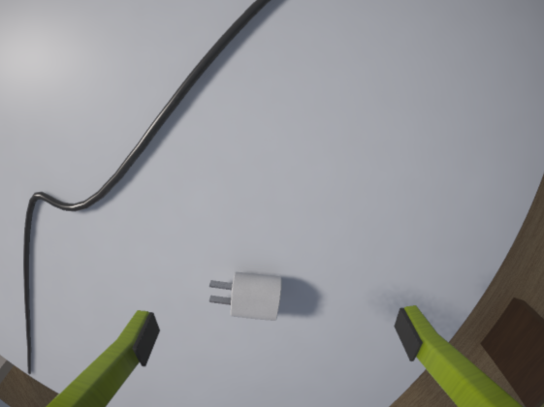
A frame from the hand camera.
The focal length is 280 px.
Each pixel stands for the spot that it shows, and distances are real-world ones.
Q1. Compute the norm of the vector from the spot at (488, 260) to the spot at (507, 299). Use a full sentence.
A1. Going straight from the spot at (488, 260) to the spot at (507, 299) covers 174.7 centimetres.

Q2. Compute the norm of the vector from the charger at (251, 296) to the spot at (193, 111). Use a full sentence.
A2. Going straight from the charger at (251, 296) to the spot at (193, 111) covers 11.6 centimetres.

Q3. Compute the norm of the vector from the spot at (333, 74) to the spot at (392, 111). Use a full sentence.
A3. Going straight from the spot at (333, 74) to the spot at (392, 111) covers 4.2 centimetres.

Q4. Compute the norm of the vector from the spot at (213, 44) to the spot at (312, 319). Use a full sentence.
A4. Going straight from the spot at (213, 44) to the spot at (312, 319) covers 19.9 centimetres.

Q5. distance camera the charger at (251, 296)
Use a full sentence.
A5. The photo places the charger at (251, 296) at a depth of 16.4 centimetres.

Q6. Has the spot at (488, 260) got more than 7.5 centimetres of space between it and the camera? Write 1 for yes and 0 for no.
A6. 1

Q7. What is the depth value of the spot at (392, 111)? Use a full sentence.
A7. The distance from the camera to the spot at (392, 111) comes out to 15.1 centimetres.

Q8. Camera-to-spot at (507, 299) range? Use a full sentence.
A8. The camera sees the spot at (507, 299) at a depth of 122.2 centimetres.

